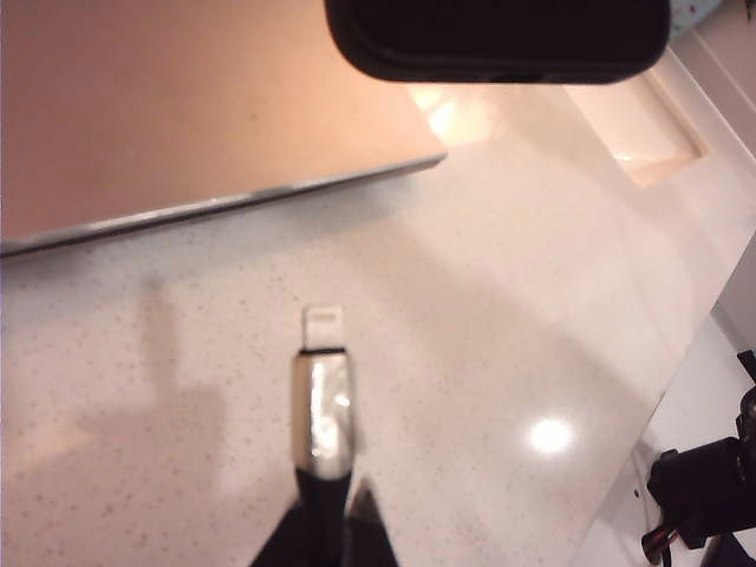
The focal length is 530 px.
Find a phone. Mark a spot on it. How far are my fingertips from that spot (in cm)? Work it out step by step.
Where the fingertips would meet: at (335, 499), depth ~ 9.5 cm
Phone: at (496, 36), depth ~ 10.9 cm
Forward = object depth - fingertip depth = 10.9 - 9.5 = 1.4 cm
Right of the fingertips ~ 3.1 cm
Down from the fingertips ~ -8.8 cm
Total distance = sqrt(forward**2 + right**2 + down**2) = sqrt(1.4**2 + 3.1**2 + (-8.8)**2) = 9.4 cm
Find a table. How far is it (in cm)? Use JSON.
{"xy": [496, 297], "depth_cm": 30.8}
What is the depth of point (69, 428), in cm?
15.1
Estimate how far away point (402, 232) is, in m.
0.285
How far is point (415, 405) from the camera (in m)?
0.232
